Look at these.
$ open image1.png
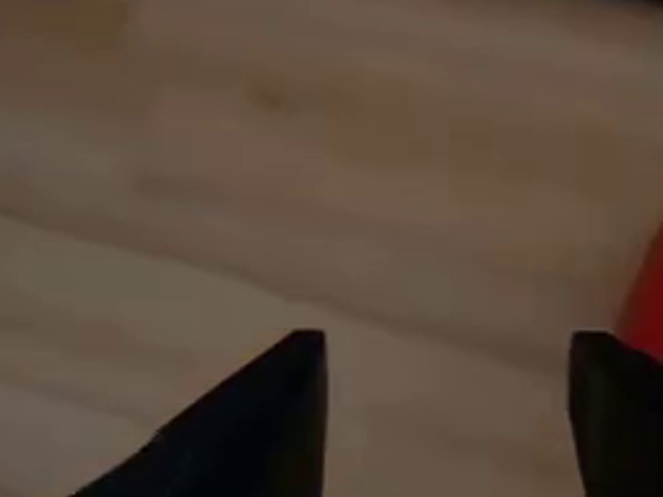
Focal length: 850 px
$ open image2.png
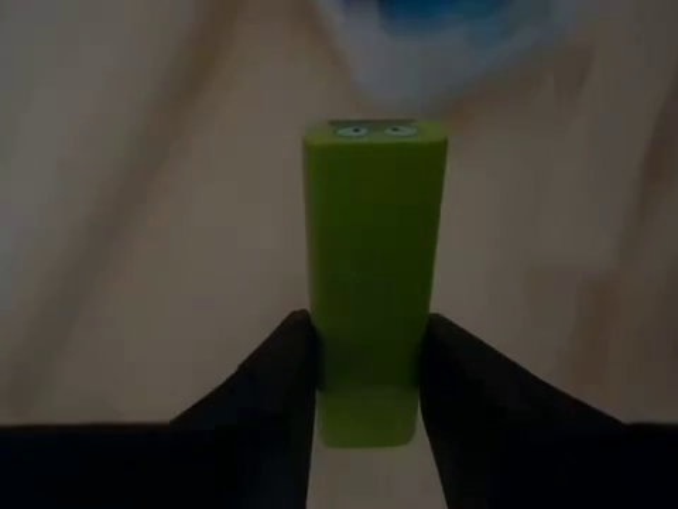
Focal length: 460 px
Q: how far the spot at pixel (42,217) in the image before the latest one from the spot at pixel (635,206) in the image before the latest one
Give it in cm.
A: Around 20.7 cm.
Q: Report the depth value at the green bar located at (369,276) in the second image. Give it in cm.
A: Around 8.7 cm.
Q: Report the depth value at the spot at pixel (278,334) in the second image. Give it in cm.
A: 9.1 cm, roughly.
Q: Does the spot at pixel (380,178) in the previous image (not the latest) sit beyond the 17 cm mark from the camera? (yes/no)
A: yes
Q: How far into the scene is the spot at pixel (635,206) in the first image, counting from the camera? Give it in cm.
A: Its depth is about 26.9 cm.
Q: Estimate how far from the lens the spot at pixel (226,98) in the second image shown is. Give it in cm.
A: Depth: 26.7 cm.
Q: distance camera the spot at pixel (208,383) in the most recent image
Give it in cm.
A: Maybe 22.8 cm.
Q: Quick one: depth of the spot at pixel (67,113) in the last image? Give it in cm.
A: The camera is 26.8 cm from the spot at pixel (67,113) in the last image.
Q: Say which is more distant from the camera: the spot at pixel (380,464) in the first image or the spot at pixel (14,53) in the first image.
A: The spot at pixel (14,53) in the first image is further.
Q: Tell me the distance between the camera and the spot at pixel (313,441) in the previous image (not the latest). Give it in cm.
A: 9.3 cm from the camera.
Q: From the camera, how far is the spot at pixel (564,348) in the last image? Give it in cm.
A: Approximately 22.8 cm.
